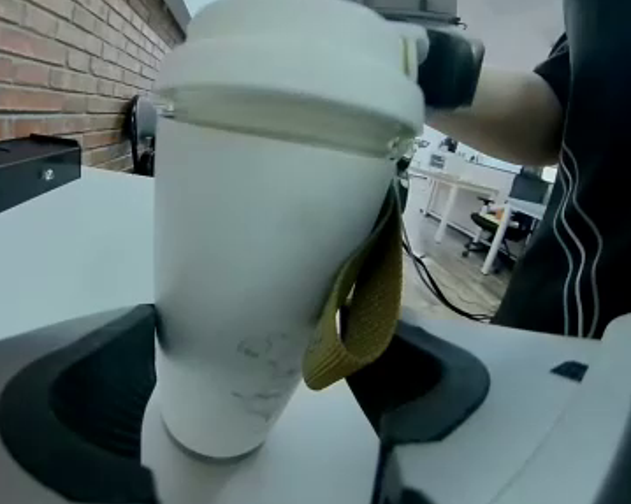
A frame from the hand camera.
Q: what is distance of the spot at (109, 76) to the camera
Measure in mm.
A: 551 mm.
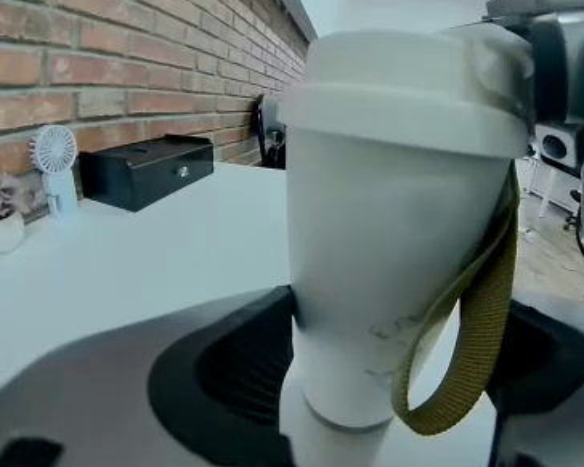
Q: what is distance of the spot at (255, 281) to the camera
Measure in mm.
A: 271 mm.
